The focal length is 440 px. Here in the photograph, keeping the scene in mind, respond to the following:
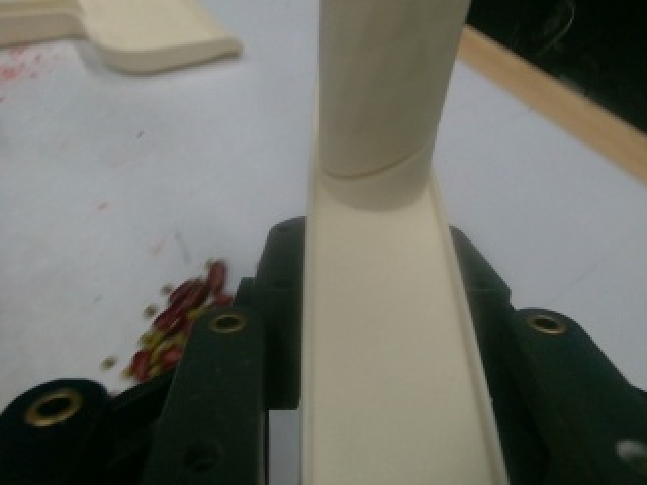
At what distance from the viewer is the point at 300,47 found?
14.47 inches

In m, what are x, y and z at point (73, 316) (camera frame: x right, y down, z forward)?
(-0.112, 0.033, 0.197)

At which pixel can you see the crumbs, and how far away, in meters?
(174, 326), 0.198 meters

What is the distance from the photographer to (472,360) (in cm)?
7.1

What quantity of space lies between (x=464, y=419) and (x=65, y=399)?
0.06 m

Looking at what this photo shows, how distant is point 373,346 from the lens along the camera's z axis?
7.4cm

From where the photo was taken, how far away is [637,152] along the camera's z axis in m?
0.35

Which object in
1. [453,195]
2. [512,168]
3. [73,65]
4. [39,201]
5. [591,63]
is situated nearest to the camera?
[39,201]

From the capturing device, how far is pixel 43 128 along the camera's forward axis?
273 millimetres

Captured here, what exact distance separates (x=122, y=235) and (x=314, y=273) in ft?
0.58

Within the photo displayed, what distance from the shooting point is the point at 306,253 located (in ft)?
0.29

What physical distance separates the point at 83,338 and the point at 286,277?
0.15m

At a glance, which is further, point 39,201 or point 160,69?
point 160,69

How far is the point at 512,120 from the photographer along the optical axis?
334mm

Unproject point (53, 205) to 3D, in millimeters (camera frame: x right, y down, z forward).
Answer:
(-145, -20, 236)

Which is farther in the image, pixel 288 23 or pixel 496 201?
pixel 288 23

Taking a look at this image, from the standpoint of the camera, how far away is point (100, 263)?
0.707 feet

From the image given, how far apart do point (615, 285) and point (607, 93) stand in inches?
64.95
